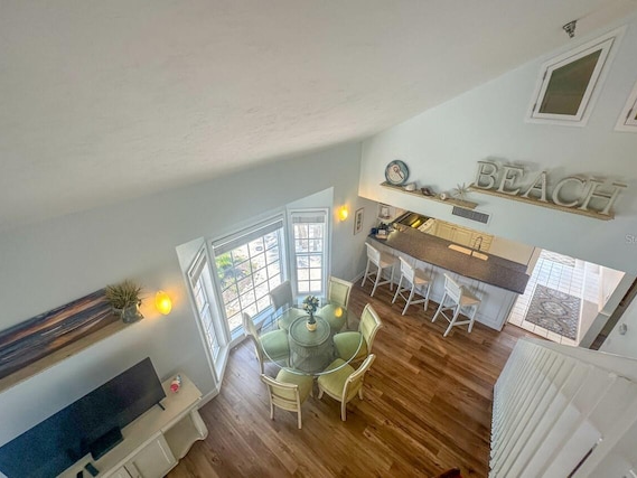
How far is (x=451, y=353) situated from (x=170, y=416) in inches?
152

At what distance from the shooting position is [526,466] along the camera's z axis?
68.0 inches

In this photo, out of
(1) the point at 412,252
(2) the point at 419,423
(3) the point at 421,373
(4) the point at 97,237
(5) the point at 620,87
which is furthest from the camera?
(1) the point at 412,252

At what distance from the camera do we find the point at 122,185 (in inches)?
71.5

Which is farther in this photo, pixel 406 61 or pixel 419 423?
pixel 419 423

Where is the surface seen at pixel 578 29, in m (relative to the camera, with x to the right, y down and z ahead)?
(2.28, -1.83, 2.44)

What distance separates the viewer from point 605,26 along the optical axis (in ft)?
8.42

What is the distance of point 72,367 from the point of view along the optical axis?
238 cm

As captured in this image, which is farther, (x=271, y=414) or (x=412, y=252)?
(x=412, y=252)

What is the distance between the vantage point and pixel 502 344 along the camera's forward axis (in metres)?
4.51

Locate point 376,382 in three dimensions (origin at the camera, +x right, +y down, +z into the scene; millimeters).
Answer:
(809, 1980, 3884)

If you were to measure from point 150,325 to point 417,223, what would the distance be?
5374mm

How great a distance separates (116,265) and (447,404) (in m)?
4.09

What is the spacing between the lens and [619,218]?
2.99 metres

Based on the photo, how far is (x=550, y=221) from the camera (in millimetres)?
3399

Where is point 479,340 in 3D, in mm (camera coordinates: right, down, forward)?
(2630, 1656, 4561)

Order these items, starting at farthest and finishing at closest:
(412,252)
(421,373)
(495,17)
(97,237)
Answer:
(412,252) > (421,373) > (97,237) > (495,17)

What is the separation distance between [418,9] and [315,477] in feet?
12.8

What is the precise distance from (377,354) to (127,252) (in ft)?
11.7

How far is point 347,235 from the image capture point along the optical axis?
523 cm

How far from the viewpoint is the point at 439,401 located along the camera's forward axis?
3.68 meters

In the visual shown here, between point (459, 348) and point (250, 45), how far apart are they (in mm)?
4874

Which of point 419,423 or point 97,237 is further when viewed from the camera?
point 419,423
